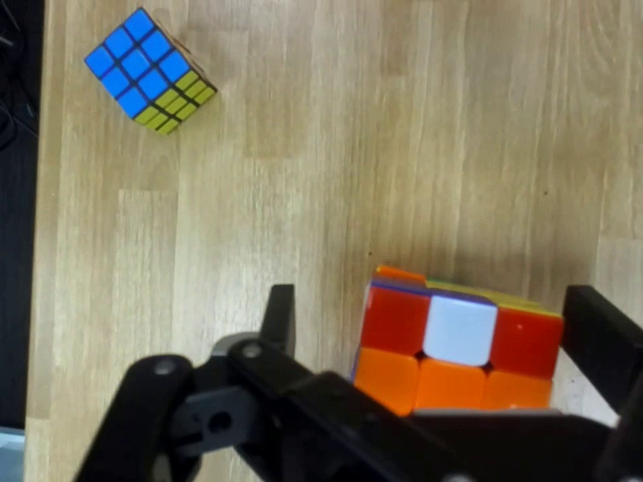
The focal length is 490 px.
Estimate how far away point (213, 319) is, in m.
0.197
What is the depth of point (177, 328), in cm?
19.9
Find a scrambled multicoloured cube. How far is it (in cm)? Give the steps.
Position in the image: (147, 71)
Endpoints: (118, 102), (182, 46)
Span in the image = sqrt((182 - 118)**2 + (102 - 46)**2) = 85 px
True span ~ 2.9 cm
Depth = focal length * true span / span in the image = 490 * 2.9 / 85 = 16.7 cm
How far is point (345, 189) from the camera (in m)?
0.190
